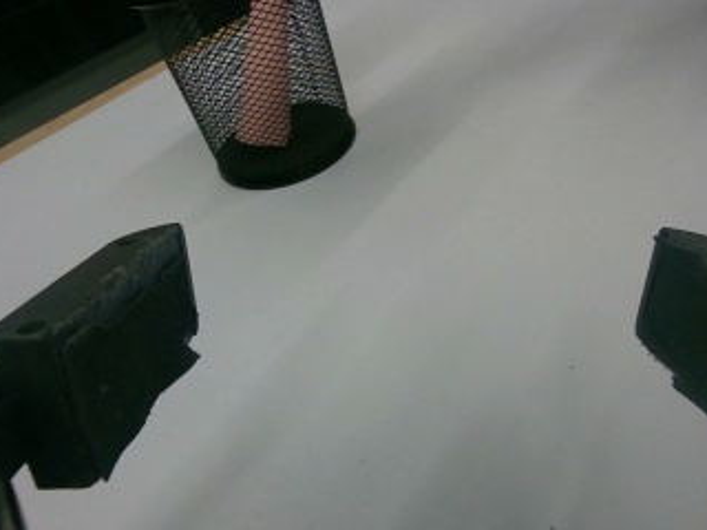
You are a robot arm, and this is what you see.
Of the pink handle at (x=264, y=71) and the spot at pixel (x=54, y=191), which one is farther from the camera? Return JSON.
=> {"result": "spot at pixel (x=54, y=191)"}
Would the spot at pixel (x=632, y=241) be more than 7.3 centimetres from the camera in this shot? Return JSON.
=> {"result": true}
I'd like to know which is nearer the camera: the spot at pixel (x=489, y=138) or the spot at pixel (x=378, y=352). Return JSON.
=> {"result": "spot at pixel (x=378, y=352)"}
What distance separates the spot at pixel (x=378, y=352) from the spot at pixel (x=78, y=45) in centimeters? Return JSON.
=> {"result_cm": 179.0}
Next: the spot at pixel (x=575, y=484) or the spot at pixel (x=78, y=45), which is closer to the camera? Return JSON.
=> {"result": "spot at pixel (x=575, y=484)"}
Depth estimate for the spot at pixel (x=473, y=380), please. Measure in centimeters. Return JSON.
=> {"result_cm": 15.1}
